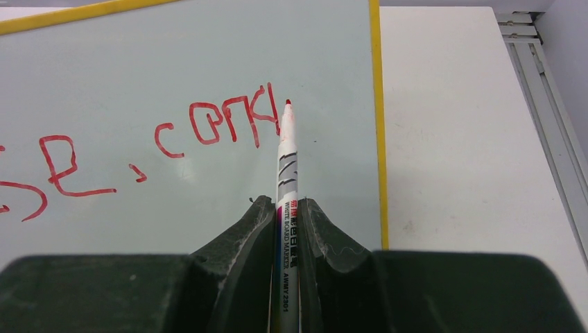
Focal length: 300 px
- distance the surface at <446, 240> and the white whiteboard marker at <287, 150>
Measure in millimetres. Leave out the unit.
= 268
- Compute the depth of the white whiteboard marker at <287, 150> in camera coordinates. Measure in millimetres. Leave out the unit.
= 146
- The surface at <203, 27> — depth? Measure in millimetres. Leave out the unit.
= 171
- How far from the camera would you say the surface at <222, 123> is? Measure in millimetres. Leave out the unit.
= 195
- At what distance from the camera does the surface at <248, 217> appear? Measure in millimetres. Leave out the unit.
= 110
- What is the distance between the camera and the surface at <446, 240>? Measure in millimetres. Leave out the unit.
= 330
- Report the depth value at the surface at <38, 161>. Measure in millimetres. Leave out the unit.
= 185
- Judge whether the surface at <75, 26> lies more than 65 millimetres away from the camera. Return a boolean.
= True
